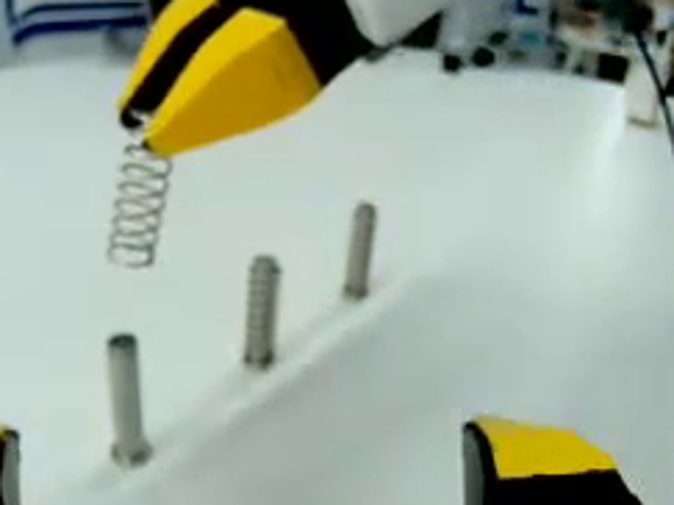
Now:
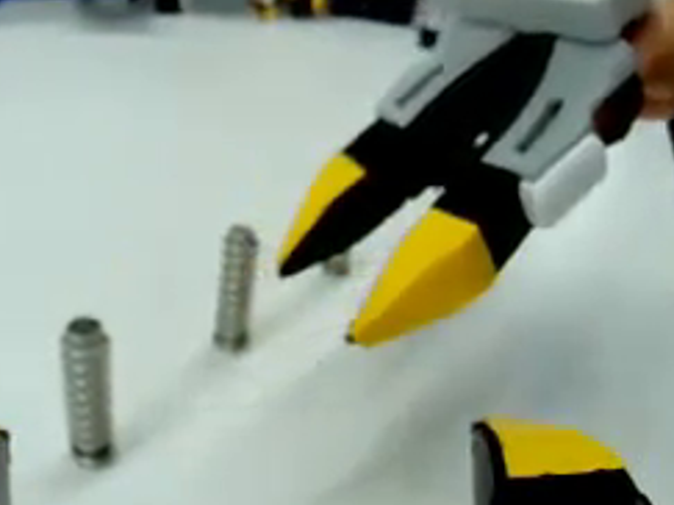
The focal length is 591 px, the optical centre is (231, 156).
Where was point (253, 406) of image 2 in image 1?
[278, 419]
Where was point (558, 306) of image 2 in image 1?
[569, 321]
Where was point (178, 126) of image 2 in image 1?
[207, 160]
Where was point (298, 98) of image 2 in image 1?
[322, 129]
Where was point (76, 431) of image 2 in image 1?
[115, 439]
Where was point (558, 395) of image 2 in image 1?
[565, 404]
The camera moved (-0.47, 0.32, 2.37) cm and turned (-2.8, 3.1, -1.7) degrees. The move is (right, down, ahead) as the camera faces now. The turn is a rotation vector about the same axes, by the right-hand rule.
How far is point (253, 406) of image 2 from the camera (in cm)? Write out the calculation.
Match in image 1: (278, 419)
Lens distortion: too large to triangulate
Depth ≈ 22.0 cm
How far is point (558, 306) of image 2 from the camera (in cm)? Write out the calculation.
Match in image 1: (569, 321)
Lens distortion: too large to triangulate
Depth ≈ 30.2 cm
